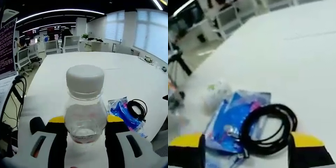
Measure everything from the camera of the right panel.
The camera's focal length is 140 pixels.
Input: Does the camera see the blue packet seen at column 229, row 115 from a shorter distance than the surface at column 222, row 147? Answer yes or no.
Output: no
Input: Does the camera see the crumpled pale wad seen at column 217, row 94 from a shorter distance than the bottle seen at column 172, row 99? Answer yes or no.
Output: no
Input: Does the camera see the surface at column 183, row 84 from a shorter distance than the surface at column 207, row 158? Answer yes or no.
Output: no
